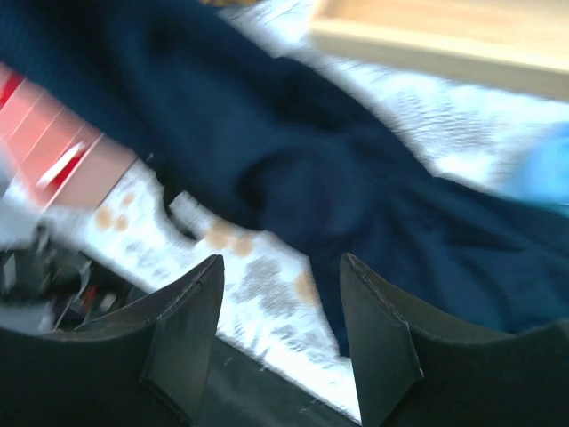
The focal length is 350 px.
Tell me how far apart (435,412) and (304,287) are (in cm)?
36.5

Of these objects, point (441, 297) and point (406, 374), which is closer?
point (406, 374)

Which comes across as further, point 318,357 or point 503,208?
point 318,357

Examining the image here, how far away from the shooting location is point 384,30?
37.8 centimetres

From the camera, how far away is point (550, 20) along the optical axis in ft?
1.187

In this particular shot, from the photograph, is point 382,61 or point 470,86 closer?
point 470,86

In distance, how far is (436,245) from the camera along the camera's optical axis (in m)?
0.342

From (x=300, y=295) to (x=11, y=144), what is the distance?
518mm

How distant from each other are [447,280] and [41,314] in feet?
2.041

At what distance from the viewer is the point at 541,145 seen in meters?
0.281

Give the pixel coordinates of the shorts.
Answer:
(311,170)

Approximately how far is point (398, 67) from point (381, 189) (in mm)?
161

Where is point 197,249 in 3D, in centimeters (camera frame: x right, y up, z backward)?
(-12.1, -4.4, -48.5)

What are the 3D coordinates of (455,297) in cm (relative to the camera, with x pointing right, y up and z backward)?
(15.7, -7.4, -32.0)

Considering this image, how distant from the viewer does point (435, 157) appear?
0.390 m

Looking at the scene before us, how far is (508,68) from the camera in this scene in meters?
0.340

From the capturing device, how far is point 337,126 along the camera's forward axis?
0.377 metres

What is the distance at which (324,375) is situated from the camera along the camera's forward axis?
40.2cm
